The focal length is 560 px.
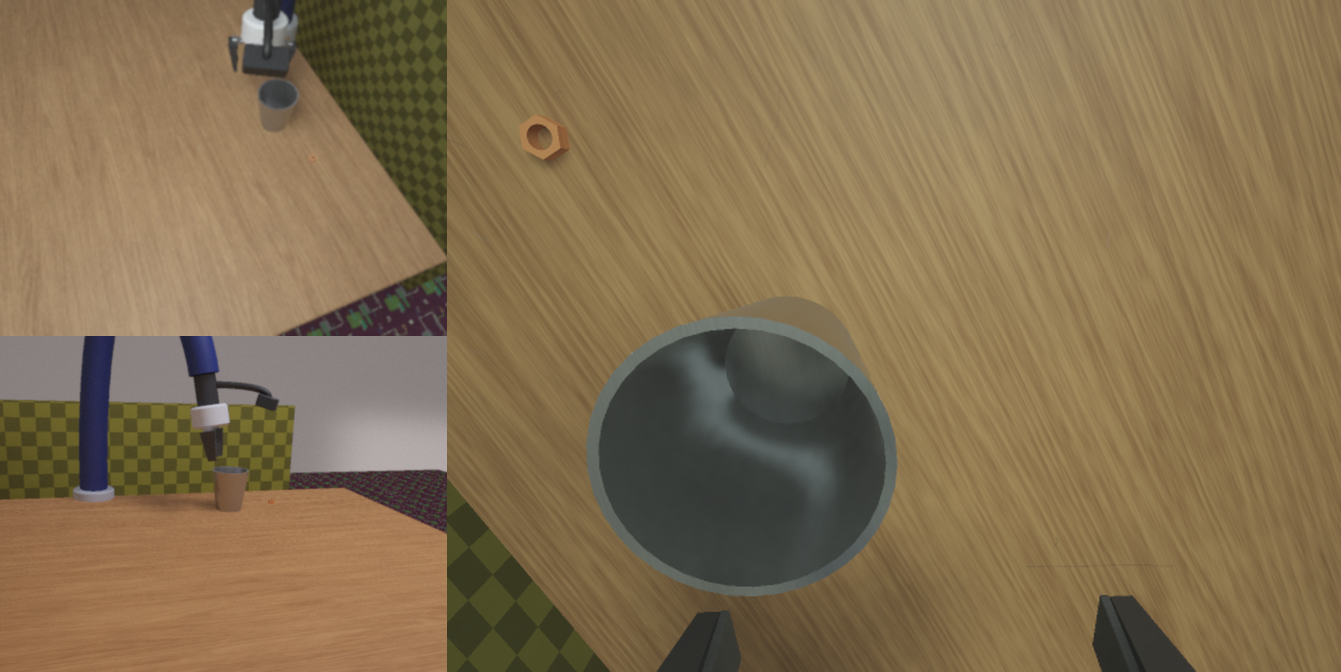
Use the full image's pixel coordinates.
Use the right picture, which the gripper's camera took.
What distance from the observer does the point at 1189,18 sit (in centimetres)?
20.2

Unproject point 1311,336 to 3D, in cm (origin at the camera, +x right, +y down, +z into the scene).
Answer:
(17.5, 0.0, 23.6)

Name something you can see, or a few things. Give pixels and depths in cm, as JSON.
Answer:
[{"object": "nut", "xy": [533, 142], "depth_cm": 19.8}, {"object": "cup", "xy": [744, 450], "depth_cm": 20.7}]

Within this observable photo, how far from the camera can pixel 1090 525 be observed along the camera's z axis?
25.4cm

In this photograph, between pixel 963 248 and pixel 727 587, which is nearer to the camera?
pixel 727 587

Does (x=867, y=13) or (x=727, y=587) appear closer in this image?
(x=727, y=587)

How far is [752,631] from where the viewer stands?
0.260 m

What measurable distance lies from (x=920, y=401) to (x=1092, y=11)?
15.7 centimetres

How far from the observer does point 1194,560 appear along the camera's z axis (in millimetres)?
262

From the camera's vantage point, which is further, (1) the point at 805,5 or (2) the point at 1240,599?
(2) the point at 1240,599

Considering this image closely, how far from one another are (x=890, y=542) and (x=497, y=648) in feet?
1.943

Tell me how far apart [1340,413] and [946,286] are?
183 mm

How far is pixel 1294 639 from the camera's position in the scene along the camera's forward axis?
0.907 ft

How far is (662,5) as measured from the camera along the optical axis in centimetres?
19.3

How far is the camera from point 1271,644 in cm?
27.7

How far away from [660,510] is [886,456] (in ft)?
0.226

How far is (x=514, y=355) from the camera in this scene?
0.727ft

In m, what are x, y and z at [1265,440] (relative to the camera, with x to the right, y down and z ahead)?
(0.163, 0.046, 0.248)
